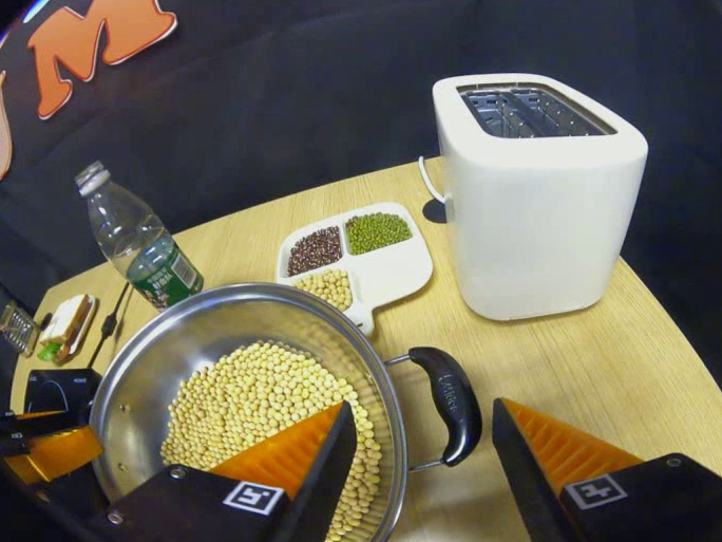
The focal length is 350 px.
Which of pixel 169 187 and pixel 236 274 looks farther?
pixel 169 187

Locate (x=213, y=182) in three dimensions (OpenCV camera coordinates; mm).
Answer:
(-282, -190, 599)

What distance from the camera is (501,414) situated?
4.95 inches

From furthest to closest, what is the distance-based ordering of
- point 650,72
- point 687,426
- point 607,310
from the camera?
point 650,72 → point 607,310 → point 687,426

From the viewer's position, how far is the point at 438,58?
466 mm

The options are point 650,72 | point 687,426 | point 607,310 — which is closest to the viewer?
point 687,426

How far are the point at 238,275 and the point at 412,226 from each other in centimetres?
22.9

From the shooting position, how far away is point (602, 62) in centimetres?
43.0

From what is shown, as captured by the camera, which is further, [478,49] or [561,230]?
[478,49]

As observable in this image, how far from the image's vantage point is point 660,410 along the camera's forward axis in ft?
0.514

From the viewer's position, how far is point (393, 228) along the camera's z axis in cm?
39.5

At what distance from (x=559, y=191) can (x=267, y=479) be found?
0.210m

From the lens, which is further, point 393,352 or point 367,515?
point 393,352

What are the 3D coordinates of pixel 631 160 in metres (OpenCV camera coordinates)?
(0.156, -0.078, 0.150)

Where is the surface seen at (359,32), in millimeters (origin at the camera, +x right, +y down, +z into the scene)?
(-20, -425, 427)

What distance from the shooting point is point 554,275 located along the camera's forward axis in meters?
0.220

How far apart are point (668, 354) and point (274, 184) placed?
647mm

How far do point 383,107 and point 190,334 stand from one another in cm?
48.9

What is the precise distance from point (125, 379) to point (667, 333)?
48.0 cm

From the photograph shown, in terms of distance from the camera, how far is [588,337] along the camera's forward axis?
0.745ft

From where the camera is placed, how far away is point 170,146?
52.7 centimetres

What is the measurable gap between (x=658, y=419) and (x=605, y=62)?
0.692 metres

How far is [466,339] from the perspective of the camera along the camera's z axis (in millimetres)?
266
